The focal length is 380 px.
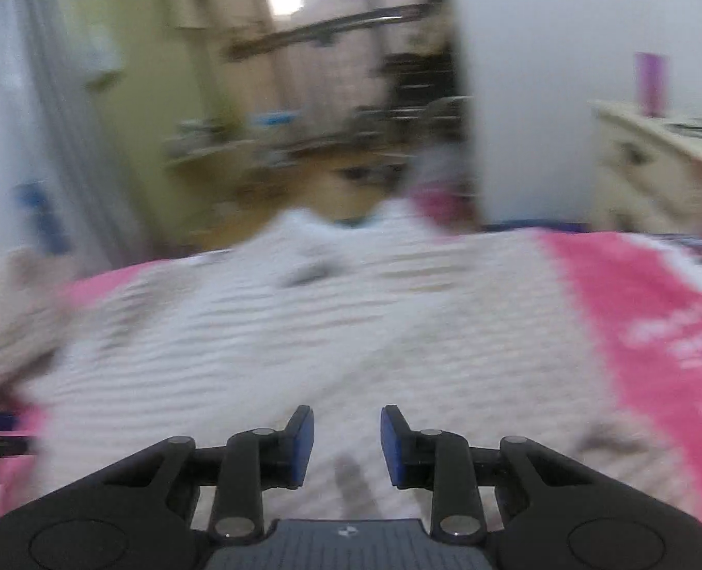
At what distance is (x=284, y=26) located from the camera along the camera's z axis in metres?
2.36

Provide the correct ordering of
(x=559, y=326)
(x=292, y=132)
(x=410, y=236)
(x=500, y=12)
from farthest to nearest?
1. (x=292, y=132)
2. (x=500, y=12)
3. (x=410, y=236)
4. (x=559, y=326)

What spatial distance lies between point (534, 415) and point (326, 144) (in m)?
2.92

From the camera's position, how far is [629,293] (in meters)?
0.28

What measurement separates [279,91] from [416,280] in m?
2.89

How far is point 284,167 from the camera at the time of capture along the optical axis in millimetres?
2568

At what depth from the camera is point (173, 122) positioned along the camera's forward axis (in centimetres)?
174.0

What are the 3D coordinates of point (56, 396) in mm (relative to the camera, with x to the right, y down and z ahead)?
(-281, 97, 276)

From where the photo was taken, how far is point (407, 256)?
1.138 feet

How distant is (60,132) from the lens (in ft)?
3.65

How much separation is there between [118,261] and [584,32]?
191.3 centimetres

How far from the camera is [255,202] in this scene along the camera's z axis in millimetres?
2211

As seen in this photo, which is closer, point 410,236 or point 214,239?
point 410,236

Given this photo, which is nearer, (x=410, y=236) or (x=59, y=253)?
(x=410, y=236)

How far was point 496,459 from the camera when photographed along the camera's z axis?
8.2 cm

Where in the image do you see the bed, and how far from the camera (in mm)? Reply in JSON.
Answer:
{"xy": [661, 331], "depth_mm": 238}

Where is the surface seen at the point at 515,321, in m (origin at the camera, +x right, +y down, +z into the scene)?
(0.115, 0.024, 0.253)

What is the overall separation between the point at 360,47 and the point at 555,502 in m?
2.91
